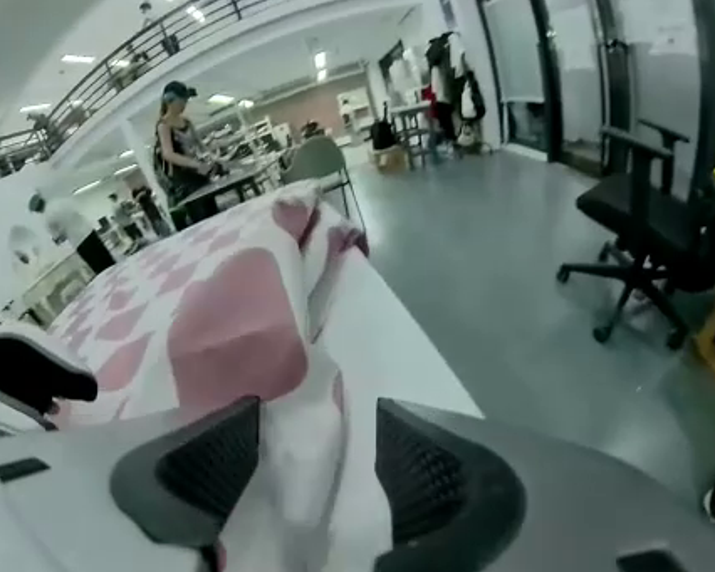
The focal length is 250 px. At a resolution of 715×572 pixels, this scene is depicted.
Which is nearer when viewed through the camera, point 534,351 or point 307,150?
point 534,351

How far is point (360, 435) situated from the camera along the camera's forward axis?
0.121 metres

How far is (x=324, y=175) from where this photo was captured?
1.709 meters

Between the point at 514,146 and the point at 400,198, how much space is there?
195.7cm

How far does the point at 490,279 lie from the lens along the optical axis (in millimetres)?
1292

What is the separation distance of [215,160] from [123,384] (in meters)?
2.058

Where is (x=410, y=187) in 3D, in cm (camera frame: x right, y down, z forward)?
(58.8, -105.6, 263.8)

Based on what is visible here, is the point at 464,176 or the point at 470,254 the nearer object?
the point at 470,254

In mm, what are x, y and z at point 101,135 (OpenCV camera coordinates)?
(-4418, -2689, 2665)

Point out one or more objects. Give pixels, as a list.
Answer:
- black office chair [672, 239]
- square worktop [417, 339]

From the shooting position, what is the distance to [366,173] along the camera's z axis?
3521mm

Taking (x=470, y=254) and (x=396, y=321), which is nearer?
(x=396, y=321)

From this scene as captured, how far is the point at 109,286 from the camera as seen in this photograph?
0.410 m

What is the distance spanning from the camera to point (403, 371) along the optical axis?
5.68 inches

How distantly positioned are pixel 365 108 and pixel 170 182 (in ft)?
14.824

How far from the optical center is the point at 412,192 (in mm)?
2516

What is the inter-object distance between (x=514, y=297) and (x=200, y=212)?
222.2cm

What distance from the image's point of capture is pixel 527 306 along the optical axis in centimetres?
109.3
